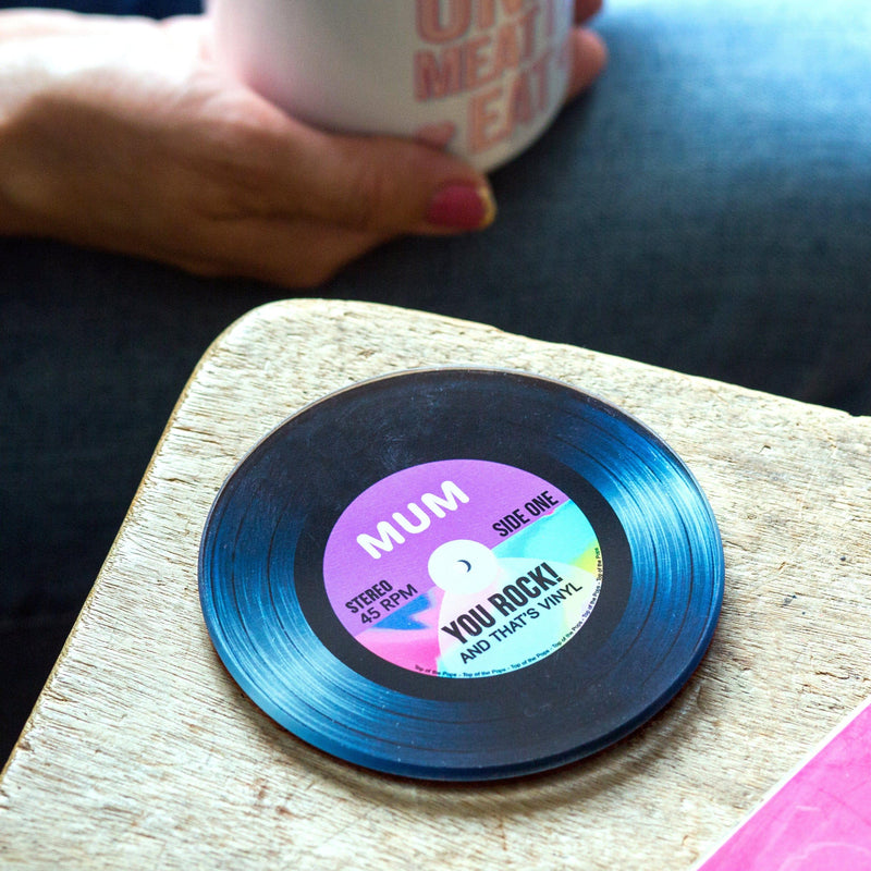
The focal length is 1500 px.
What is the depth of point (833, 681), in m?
0.280
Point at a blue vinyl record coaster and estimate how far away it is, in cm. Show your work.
Location: (461, 573)
Edge pixels: (199, 573), (722, 573)
Size in the image = 722 - 199 = 523 px
Physical size ~ 10.0 cm
Depth = focal length * physical size / size in the image = 1500 * 10.0 / 523 = 28.7 cm
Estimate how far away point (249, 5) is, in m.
0.366
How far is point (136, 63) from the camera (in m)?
0.421
